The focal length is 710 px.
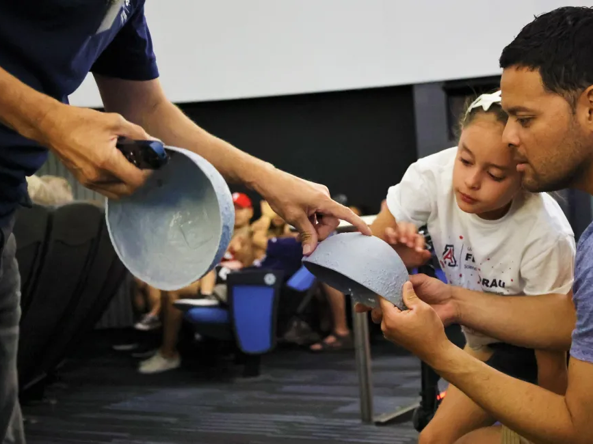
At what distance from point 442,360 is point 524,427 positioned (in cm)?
17

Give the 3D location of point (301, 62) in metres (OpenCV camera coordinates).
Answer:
(0.04, -1.24, 5.49)

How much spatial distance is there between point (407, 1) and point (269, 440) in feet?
11.2

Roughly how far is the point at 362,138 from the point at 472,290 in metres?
4.46

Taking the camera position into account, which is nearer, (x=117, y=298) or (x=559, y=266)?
(x=559, y=266)

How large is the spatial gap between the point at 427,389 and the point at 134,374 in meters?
2.61

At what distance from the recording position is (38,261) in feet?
11.1

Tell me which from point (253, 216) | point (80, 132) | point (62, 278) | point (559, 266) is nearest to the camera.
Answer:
point (80, 132)

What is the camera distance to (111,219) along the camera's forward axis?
1023 millimetres

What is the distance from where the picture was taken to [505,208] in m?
1.64

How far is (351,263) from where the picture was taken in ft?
3.99

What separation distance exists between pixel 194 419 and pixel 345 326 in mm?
1974

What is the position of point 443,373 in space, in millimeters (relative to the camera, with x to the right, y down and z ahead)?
(248, 257, 1188)

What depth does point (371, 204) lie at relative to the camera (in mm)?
5852

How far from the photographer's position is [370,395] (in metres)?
3.24

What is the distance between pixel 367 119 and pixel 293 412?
117 inches

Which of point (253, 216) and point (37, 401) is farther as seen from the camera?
point (253, 216)

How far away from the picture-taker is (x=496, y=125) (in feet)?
4.95

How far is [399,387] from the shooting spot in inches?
152

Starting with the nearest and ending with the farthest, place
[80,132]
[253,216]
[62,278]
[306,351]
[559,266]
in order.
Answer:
[80,132]
[559,266]
[62,278]
[306,351]
[253,216]

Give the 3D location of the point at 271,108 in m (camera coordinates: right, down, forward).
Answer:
(-0.22, -0.98, 6.13)

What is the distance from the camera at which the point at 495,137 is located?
149 cm

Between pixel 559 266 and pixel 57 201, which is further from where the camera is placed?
pixel 57 201
